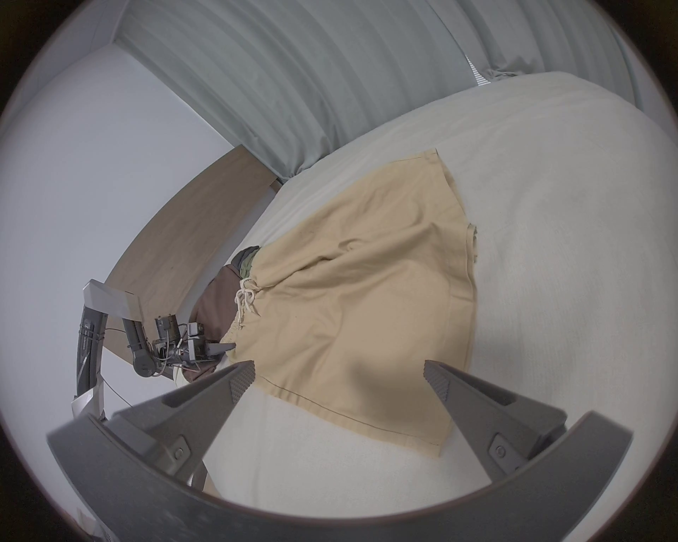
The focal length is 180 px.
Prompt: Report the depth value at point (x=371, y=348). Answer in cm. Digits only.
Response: 18.0

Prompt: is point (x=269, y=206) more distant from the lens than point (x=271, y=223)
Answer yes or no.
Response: yes

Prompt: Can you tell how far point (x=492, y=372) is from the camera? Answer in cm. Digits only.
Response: 10.0

